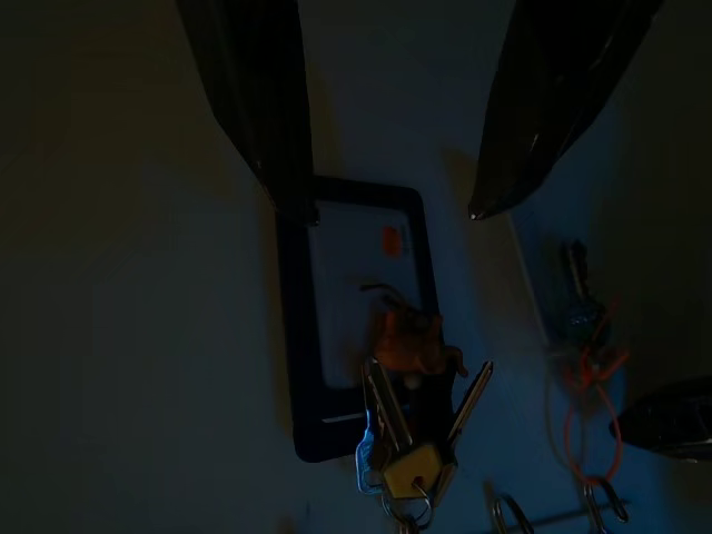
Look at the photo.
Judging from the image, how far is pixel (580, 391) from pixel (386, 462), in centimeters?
11.2 centimeters.
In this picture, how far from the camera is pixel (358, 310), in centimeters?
15.1 centimeters.
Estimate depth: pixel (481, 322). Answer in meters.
0.183 meters.
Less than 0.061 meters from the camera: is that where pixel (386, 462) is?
No.
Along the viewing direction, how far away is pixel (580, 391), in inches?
7.6 inches.
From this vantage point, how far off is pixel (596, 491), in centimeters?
18.6 centimeters.
